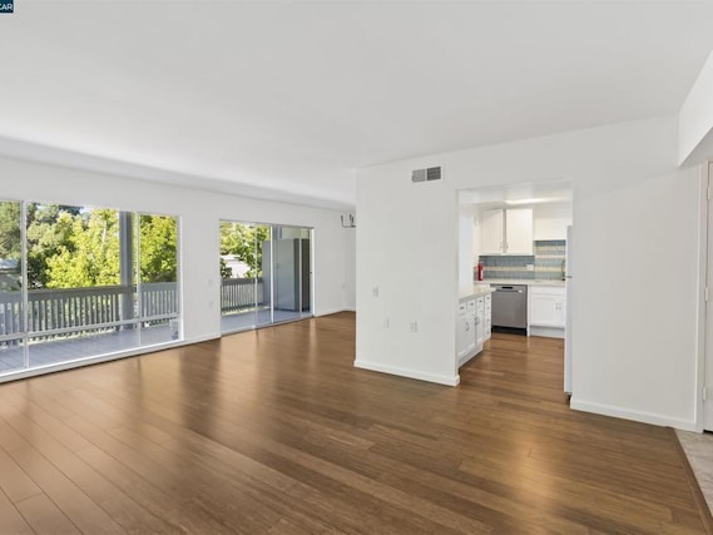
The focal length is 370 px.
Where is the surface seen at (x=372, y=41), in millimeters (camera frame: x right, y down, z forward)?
(93, -1269, 2083)

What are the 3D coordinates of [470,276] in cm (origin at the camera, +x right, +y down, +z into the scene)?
(201, 15, 647)

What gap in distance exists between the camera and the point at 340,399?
394cm

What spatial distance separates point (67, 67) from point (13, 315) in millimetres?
3814

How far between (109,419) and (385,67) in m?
3.82

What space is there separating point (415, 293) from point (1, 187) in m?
5.14

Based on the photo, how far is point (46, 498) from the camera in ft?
7.70

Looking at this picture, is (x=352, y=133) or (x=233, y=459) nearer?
(x=233, y=459)

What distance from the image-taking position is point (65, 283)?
16.9ft

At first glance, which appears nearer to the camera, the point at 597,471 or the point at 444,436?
the point at 597,471

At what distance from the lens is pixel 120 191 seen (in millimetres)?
5647

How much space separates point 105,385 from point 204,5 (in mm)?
4362

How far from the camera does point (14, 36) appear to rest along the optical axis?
207 centimetres

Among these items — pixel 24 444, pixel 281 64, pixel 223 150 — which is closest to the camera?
pixel 281 64

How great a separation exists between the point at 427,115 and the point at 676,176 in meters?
2.17

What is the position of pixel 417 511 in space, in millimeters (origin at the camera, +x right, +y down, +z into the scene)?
(361, 1432, 2164)

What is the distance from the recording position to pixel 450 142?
387 cm

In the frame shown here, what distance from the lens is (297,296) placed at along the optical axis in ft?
29.4

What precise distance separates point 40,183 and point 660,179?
272 inches

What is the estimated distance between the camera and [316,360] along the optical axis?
5475mm

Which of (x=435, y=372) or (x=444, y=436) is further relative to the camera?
(x=435, y=372)

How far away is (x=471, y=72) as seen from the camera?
2412mm

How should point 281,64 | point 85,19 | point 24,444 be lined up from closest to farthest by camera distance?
point 85,19 → point 281,64 → point 24,444
